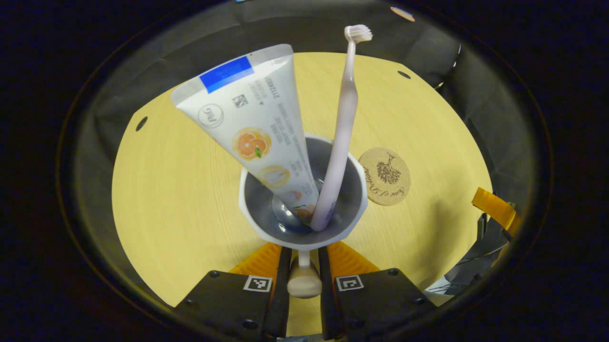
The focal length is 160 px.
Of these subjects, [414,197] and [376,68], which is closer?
[414,197]

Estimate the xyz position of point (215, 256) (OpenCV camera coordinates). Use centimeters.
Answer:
(-10.7, 11.5, 13.1)

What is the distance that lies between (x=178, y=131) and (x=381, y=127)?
37.4 centimetres

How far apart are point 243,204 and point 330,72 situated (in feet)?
1.212

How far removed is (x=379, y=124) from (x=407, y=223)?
7.02 inches

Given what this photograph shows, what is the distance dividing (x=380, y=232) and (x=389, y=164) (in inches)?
4.12

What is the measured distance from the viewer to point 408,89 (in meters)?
0.289

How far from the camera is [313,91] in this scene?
0.246 metres

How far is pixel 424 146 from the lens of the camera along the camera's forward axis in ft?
0.678

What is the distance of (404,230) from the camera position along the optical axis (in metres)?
0.152

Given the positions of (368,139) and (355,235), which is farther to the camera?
(368,139)

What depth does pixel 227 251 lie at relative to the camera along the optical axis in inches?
5.32

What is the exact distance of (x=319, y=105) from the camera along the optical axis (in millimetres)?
227

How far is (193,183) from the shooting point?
0.165 meters

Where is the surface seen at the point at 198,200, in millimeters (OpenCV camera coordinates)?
(-137, 40, 157)

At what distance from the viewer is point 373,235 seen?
151 mm

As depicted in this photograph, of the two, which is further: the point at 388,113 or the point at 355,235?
the point at 388,113

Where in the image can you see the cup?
(258,206)
